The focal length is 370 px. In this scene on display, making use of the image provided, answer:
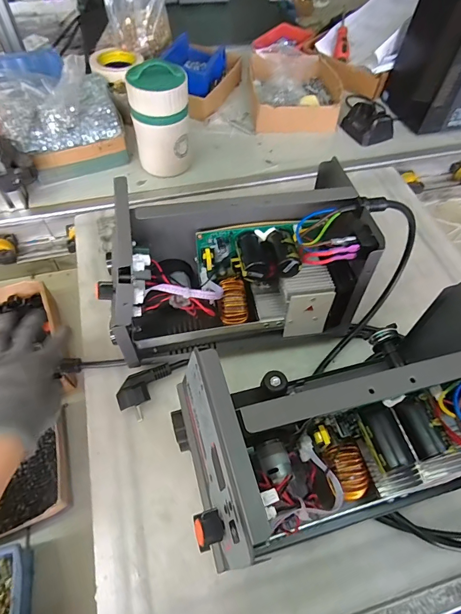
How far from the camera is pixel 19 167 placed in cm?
58.0

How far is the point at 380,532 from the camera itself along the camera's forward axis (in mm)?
384

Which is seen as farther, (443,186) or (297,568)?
(443,186)

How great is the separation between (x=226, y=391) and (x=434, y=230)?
0.545m

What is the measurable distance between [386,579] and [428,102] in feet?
2.730

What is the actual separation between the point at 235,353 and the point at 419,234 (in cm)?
39.7

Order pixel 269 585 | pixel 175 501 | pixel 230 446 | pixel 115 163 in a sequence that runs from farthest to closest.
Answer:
pixel 115 163, pixel 175 501, pixel 269 585, pixel 230 446

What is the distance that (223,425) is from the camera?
0.264 meters

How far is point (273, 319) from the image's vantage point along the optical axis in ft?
1.487

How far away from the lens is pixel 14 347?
387mm

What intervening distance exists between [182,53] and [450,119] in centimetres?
60.1

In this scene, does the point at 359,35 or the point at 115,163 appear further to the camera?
the point at 359,35

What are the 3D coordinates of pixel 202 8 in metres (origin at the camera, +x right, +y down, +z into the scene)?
(-0.087, -0.924, 1.154)

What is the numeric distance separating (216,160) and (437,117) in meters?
0.457

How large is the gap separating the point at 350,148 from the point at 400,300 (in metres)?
0.404

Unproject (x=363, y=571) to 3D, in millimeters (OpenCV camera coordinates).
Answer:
(132, 261, 368)

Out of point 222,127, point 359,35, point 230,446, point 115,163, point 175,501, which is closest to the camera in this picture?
point 230,446

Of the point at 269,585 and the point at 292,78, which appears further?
the point at 292,78

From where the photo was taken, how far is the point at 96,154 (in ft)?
2.163

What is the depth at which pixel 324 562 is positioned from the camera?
1.210 ft

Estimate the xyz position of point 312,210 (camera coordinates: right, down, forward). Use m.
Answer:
(0.090, -0.106, 0.411)

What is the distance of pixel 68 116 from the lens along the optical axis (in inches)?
24.86

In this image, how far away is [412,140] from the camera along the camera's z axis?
2.576 ft
